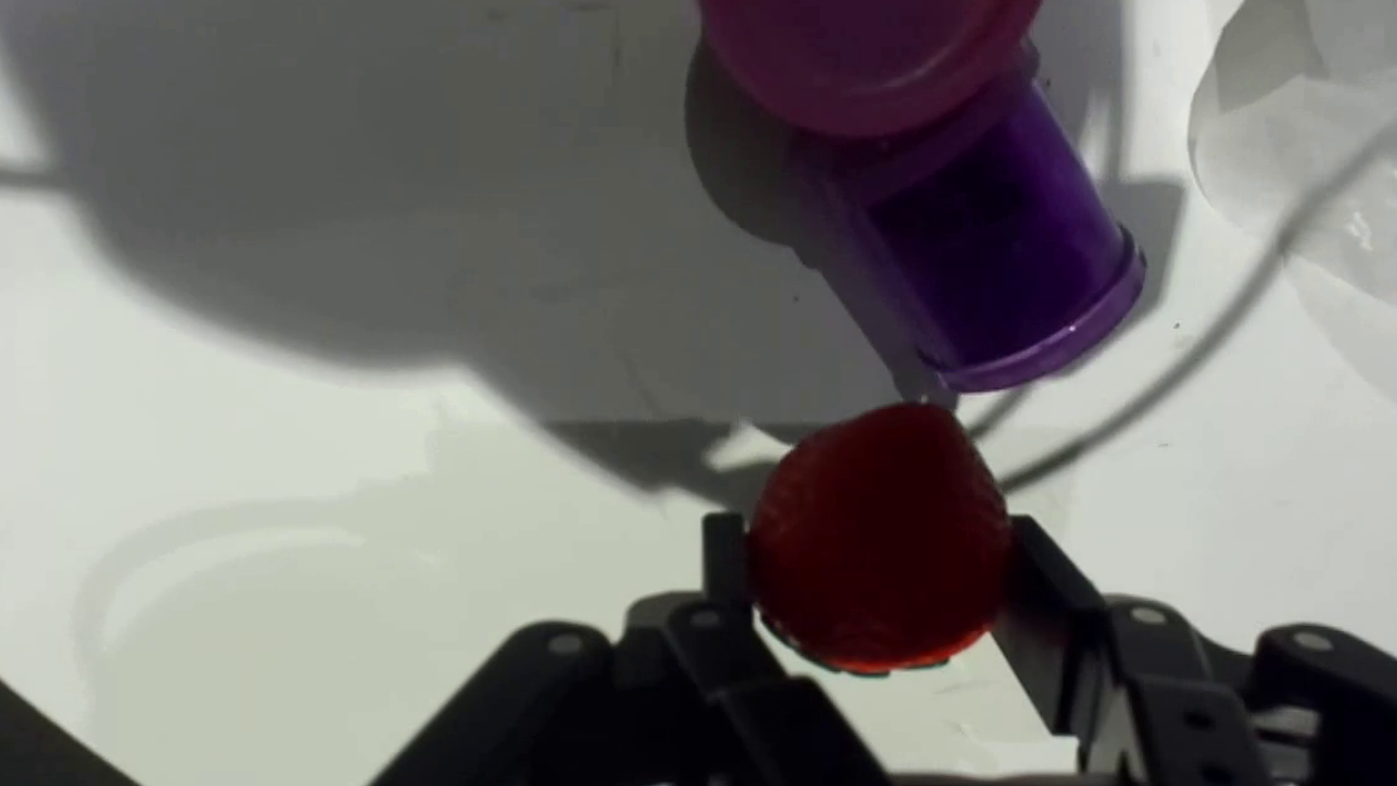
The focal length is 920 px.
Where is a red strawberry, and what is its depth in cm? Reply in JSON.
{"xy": [881, 532], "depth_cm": 14.3}
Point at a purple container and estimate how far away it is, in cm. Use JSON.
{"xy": [998, 258], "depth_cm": 16.3}
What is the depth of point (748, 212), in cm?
19.6
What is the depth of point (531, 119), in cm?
18.3
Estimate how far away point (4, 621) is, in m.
0.221
